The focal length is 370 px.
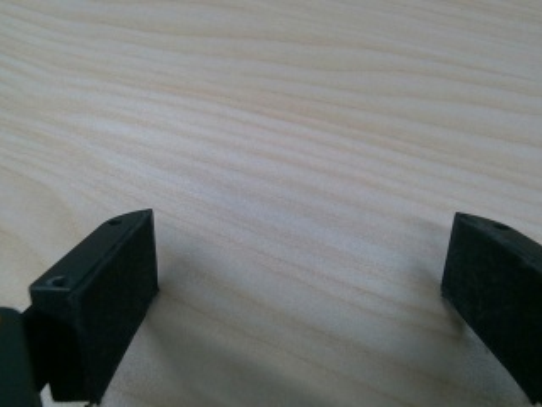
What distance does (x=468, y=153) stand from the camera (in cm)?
12.5

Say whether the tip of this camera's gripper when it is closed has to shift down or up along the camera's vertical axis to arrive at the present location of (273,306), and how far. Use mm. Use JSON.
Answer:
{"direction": "down", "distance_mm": 21}

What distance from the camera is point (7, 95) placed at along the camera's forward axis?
13.4 cm

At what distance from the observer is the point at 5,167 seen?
119 millimetres

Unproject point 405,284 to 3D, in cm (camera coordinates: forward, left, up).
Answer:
(10.3, -3.7, -2.2)

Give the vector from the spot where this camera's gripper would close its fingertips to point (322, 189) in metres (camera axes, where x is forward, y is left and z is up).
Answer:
(0.005, -0.010, 0.011)

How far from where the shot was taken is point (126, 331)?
0.07 meters

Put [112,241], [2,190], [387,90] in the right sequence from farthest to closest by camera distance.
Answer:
[387,90] > [2,190] > [112,241]

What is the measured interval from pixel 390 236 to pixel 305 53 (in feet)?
0.27

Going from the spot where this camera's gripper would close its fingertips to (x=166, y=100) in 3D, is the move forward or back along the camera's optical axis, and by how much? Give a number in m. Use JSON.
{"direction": "forward", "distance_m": 0.022}

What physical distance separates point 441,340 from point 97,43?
16.3cm

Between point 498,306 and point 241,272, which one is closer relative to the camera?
point 498,306

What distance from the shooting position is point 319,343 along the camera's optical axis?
0.310 ft

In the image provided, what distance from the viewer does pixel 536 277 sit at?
64 mm

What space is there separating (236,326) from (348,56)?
0.366 feet

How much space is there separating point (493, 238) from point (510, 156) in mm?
67

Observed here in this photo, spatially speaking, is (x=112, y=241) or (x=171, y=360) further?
(x=171, y=360)

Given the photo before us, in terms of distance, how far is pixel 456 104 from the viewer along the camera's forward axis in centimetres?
13.6

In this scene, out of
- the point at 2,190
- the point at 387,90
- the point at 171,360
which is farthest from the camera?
the point at 387,90

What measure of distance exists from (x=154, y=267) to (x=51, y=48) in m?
0.11

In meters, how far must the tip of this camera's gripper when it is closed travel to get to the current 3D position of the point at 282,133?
0.04

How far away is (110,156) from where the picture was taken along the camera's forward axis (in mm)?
122

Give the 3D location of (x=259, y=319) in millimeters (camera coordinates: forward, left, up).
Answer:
(97, 3, -31)

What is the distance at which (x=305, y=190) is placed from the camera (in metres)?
0.12

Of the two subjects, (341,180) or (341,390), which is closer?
(341,390)

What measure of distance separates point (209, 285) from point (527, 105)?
0.13 m

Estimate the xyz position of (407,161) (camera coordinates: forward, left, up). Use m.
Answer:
(0.123, -0.045, 0.014)
